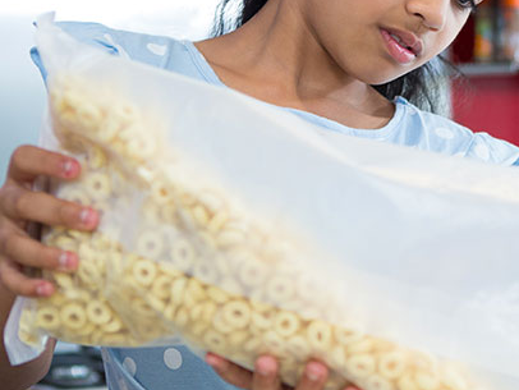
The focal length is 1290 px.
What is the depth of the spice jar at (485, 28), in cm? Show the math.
Endpoints: (486, 1), (484, 62)
Physical size ≈ 11.1 cm
Apparent size = √((486 - 484)² + (62 - 1)²) = 61 px
Distance from the camera = focal length × physical size / apparent size = 1290 × 11.1 / 61 = 234.7 cm
